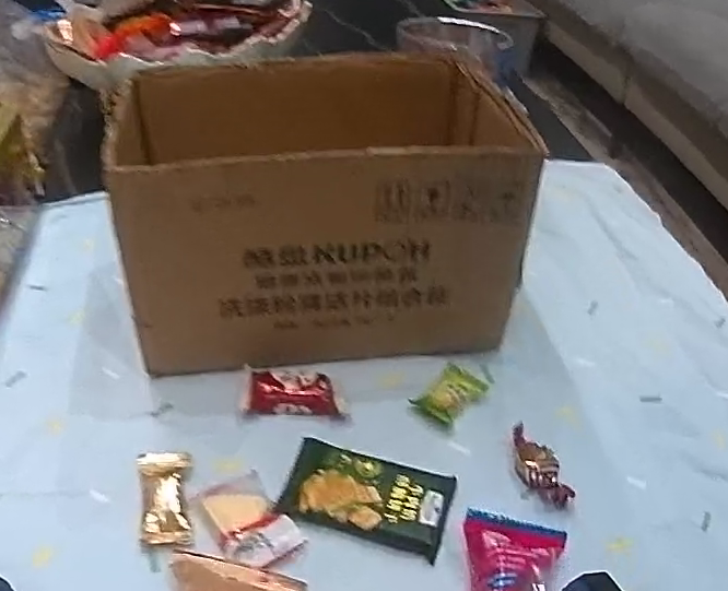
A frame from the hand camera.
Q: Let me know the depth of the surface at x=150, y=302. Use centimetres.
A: about 36.7 centimetres
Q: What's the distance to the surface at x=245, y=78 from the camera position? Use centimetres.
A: about 43.7 centimetres
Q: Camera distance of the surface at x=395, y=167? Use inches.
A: about 13.3 inches
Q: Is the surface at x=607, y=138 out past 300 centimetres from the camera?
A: no
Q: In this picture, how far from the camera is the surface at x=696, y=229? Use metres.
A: about 1.343 metres
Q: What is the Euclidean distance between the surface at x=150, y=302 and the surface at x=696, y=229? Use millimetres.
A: about 1304 millimetres
